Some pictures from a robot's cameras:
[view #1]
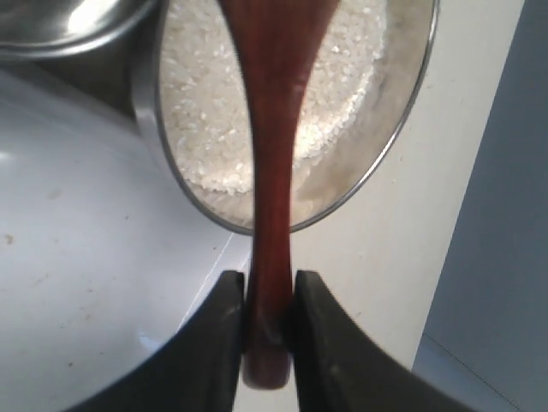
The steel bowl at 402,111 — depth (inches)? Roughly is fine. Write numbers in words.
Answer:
eight inches
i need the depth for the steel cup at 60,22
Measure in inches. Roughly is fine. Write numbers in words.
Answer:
five inches
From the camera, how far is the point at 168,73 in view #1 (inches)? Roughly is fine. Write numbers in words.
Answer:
five inches
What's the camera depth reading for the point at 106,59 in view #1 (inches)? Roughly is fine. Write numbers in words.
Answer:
six inches
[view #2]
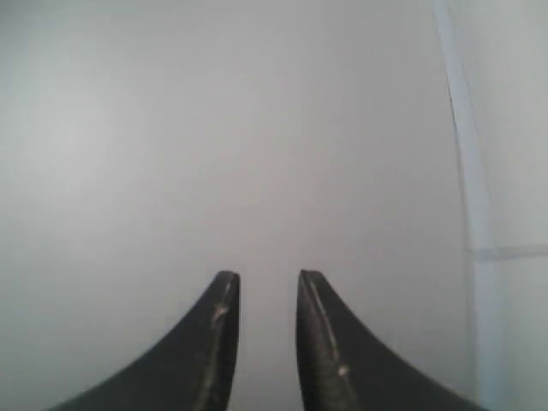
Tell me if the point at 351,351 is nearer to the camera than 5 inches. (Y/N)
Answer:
Y
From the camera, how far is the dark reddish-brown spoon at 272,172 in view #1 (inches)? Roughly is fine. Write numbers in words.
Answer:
four inches
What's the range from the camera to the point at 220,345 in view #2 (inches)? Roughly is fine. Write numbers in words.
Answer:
three inches
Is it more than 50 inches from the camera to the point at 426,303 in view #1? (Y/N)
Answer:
N
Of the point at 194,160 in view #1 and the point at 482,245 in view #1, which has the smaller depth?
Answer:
the point at 194,160 in view #1
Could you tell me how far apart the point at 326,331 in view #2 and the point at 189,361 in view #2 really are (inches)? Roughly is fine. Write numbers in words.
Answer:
one inch
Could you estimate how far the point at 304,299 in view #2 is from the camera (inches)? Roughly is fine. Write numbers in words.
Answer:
four inches
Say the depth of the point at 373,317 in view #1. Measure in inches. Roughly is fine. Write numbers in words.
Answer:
eighteen inches
